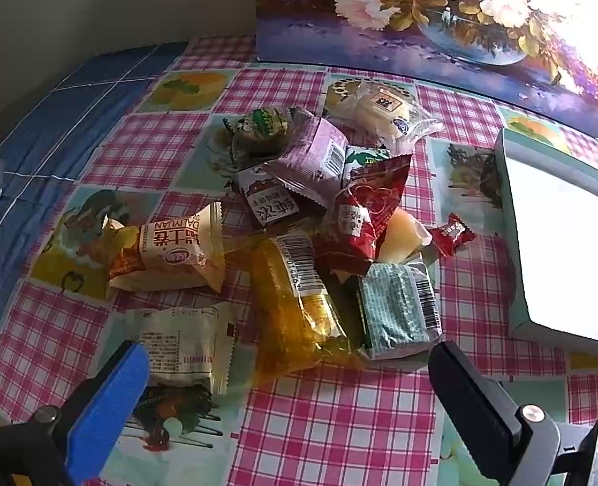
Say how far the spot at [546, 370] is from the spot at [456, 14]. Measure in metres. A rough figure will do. 0.43m
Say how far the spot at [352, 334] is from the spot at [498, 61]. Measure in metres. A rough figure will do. 0.44m
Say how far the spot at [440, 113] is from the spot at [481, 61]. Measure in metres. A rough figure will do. 0.13m
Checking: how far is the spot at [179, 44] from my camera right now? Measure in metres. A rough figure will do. 0.51m
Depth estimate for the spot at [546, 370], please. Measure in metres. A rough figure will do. 0.19m
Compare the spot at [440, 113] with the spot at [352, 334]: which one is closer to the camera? The spot at [352, 334]
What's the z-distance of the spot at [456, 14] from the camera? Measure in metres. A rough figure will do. 0.33m
